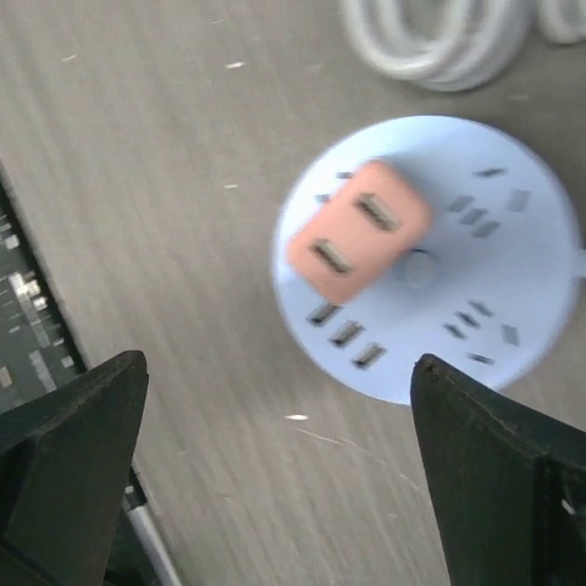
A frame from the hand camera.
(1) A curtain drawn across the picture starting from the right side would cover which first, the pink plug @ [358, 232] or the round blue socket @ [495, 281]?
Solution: the round blue socket
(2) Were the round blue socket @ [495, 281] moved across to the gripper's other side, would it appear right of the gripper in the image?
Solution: no
